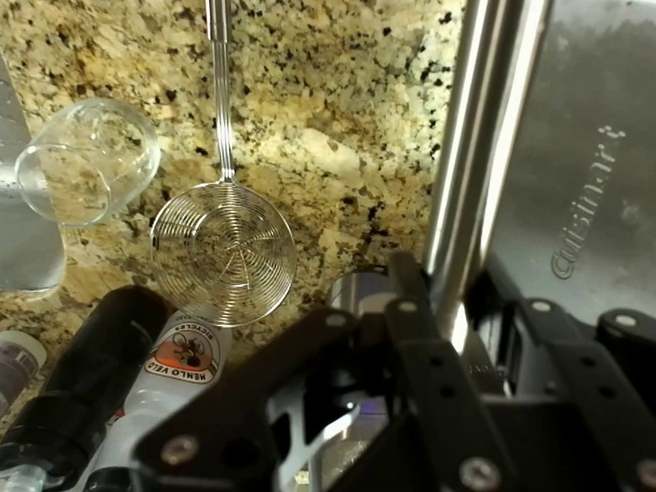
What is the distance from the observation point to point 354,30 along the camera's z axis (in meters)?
0.397

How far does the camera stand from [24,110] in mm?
462

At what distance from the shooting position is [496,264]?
0.503 feet

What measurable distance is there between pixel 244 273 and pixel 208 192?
9.8 centimetres

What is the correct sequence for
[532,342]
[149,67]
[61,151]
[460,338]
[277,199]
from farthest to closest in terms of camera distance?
[277,199] > [149,67] > [61,151] > [460,338] > [532,342]

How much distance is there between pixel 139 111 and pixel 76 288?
238 millimetres

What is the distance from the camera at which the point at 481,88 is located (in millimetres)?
124

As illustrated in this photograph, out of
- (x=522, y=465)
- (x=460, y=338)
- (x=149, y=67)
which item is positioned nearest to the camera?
(x=522, y=465)

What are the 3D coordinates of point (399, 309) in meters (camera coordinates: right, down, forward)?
(0.018, 0.016, 0.126)

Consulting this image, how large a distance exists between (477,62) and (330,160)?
1.117ft

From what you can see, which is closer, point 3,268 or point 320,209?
point 320,209

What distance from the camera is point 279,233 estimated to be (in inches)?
19.90

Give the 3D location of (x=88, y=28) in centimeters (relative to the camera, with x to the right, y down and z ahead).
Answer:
(-19.2, -17.5, 41.6)

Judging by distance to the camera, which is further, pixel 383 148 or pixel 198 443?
pixel 383 148

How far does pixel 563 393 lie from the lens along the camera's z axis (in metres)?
0.089

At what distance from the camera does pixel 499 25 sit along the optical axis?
0.382 feet

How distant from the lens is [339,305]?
482 millimetres

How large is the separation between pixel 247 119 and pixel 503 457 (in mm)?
412

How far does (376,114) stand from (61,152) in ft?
0.819

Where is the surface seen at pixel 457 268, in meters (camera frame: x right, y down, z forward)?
(0.039, 0.007, 0.148)

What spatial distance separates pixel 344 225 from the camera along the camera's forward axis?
496 millimetres

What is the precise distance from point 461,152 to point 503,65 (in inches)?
0.93

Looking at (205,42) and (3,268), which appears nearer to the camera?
(205,42)
